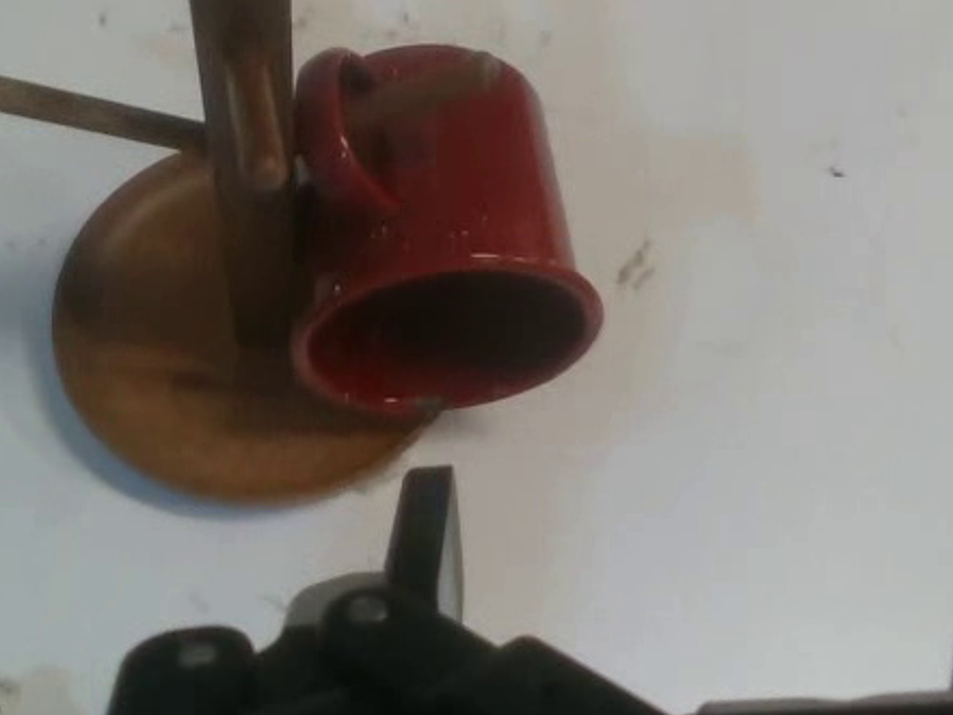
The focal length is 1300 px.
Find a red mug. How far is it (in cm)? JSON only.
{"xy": [454, 303], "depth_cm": 47.4}
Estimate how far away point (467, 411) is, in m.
0.495
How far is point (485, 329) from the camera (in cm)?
46.7
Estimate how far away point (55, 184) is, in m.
0.511
